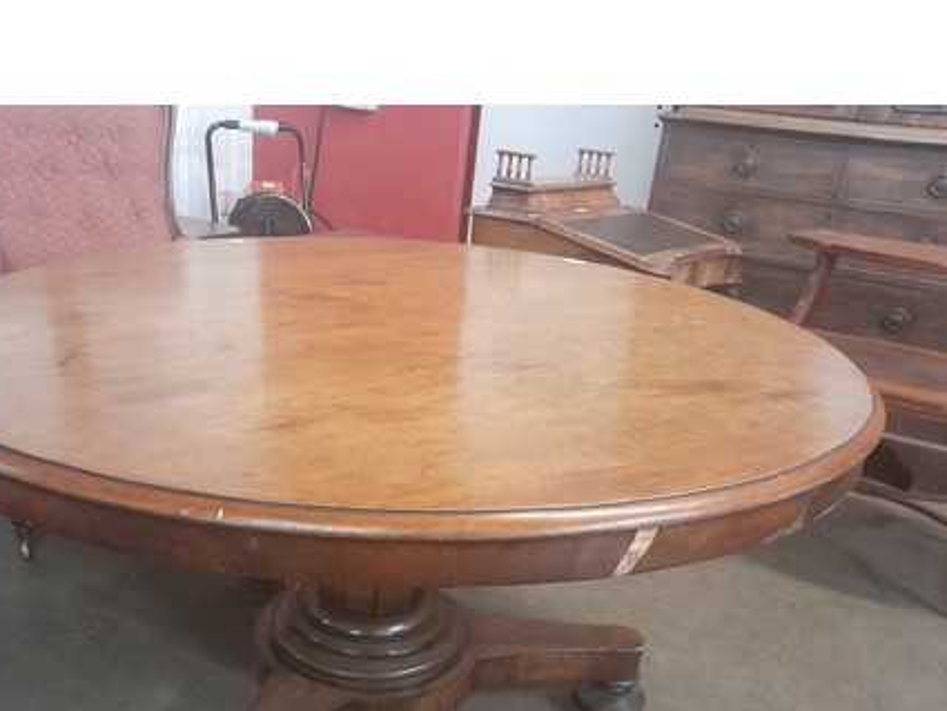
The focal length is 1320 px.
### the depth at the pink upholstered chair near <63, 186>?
approx. 274 cm

